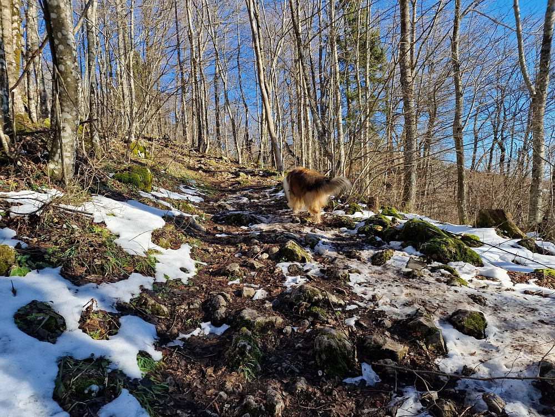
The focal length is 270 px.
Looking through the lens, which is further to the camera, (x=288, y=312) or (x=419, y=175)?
(x=419, y=175)

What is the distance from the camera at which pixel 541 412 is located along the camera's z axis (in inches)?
73.8

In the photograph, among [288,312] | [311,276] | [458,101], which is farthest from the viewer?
[458,101]

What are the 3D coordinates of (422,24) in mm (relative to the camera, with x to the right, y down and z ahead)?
(2716, -3446, 5012)

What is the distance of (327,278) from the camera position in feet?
12.3

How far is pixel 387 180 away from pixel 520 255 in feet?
16.7

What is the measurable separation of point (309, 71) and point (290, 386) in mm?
17735

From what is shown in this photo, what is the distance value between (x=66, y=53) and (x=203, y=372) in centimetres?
481

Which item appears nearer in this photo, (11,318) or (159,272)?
(11,318)

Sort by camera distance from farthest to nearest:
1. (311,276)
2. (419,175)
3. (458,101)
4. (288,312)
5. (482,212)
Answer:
(419,175) > (458,101) > (482,212) > (311,276) > (288,312)

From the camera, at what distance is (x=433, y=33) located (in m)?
7.91

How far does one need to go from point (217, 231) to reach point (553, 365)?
480 cm

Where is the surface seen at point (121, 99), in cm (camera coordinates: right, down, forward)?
(-397, -278, 680)

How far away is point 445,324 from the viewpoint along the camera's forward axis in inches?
109

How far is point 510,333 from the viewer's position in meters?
2.57

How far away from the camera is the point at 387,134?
20.4ft

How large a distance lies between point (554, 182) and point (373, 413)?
22.0 ft

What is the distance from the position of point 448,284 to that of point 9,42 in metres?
9.56

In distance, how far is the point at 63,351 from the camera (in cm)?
197

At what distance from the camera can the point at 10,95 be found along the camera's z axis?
4.36 m

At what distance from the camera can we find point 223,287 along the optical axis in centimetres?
350

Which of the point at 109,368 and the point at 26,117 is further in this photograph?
the point at 26,117

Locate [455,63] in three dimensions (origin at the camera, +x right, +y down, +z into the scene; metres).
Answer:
(5.16, -4.19, 7.74)
